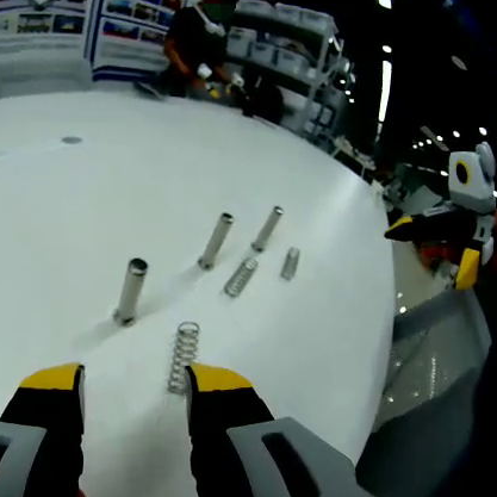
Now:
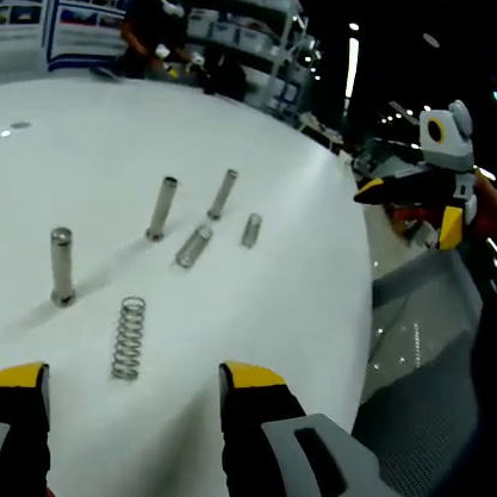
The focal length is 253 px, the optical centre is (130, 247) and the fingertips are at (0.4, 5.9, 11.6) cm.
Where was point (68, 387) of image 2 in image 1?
[126, 402]
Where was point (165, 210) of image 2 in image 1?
[218, 242]
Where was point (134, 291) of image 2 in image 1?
[188, 316]
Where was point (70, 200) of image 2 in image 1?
[126, 224]
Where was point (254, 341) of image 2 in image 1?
[283, 368]
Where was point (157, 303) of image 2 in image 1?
[207, 328]
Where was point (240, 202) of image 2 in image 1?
[280, 234]
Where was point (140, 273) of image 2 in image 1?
[192, 299]
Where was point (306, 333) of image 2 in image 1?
[328, 364]
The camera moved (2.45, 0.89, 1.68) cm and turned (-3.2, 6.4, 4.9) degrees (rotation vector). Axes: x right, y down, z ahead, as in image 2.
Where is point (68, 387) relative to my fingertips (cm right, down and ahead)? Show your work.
In image 1: (126, 402)
Lens distortion: too large to triangulate
Estimated depth ≈ 12.4 cm
Right of the camera ≈ -3.5 cm
Down from the camera ≈ 7.9 cm
From the fingertips = (right, down, depth) - fingertips = (-3.5, 7.9, 12.4) - (0.4, 5.9, 11.6) = (-3.9, 2.0, 0.8) cm
Is that point where the fingertips would close? no
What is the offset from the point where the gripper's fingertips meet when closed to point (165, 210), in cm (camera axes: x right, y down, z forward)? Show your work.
In image 1: (218, 242)
Lens distortion: too large to triangulate
Estimated depth ≈ 20.3 cm
Right of the camera = (x - centre x) * depth / focal length = (165 - 130) * 20.3 / 253 = 2.8 cm
Down from the camera = (y - centre y) * depth / focal length = (210 - 247) * 20.3 / 253 = -3.0 cm
From the fingertips = (right, down, depth) - fingertips = (2.8, -3.0, 20.3) - (0.4, 5.9, 11.6) = (2.4, -8.9, 8.7) cm
Is that point where the fingertips would close? no
